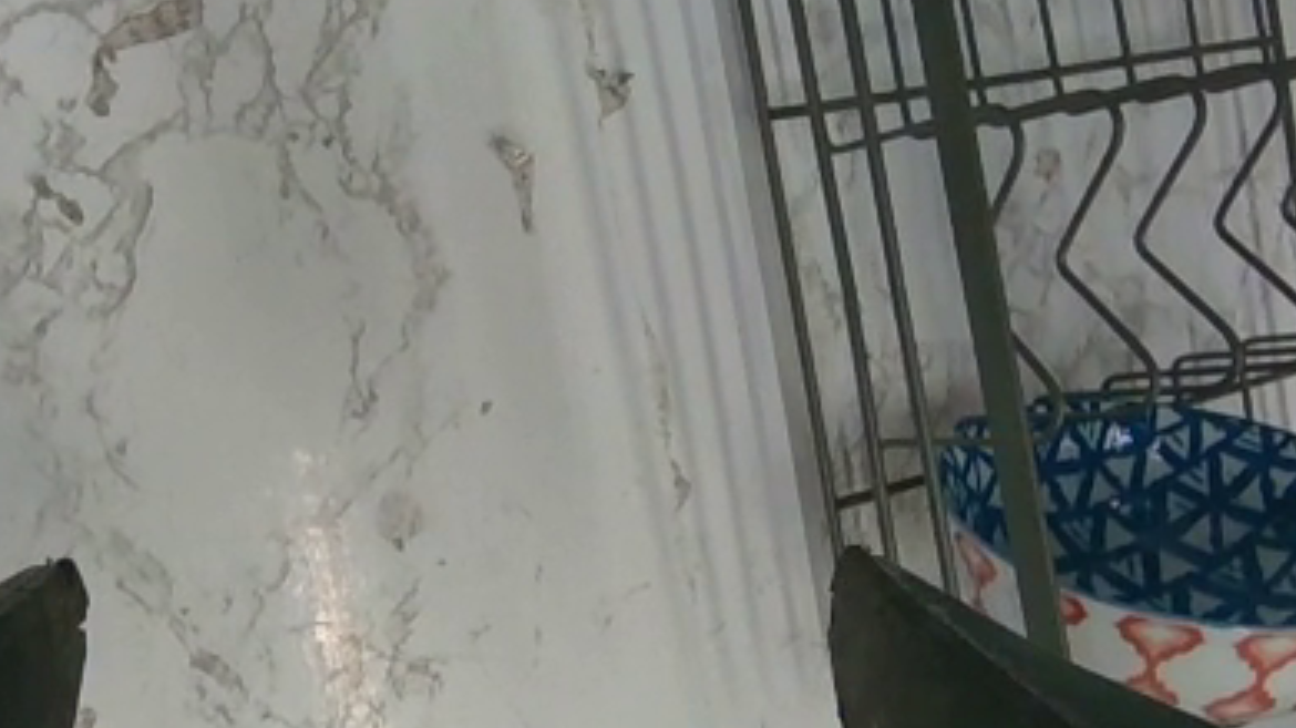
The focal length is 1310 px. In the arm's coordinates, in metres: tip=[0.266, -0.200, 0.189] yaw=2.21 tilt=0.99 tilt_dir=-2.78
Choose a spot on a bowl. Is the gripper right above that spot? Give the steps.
Bowl: pixel (1241, 566)
Where the gripper would land: (177, 546)
Offset right in the image ≈ 0.283 m
Offset up in the image ≈ -0.010 m
Image right, in the arm's axes = (cos(yaw), sin(yaw)) = (cos(2.21), sin(2.21)) = (-0.597, 0.803)
Image up, in the arm's axes = (-sin(yaw), cos(yaw)) = (-0.803, -0.597)
Move = offset right × image right + offset up × image up = 0.283 × (-0.597, 0.803) + (-0.010) × (-0.803, -0.597) = (-0.161, 0.233) m
New position = tip + move = (0.266, -0.200) + (-0.161, 0.233) = (0.105, 0.033) m
Length of the move = √((-0.161)² + 0.233²) = 0.283 m
Lined up (within 0.02 m)? 0.283 ≥ 0.02, so no
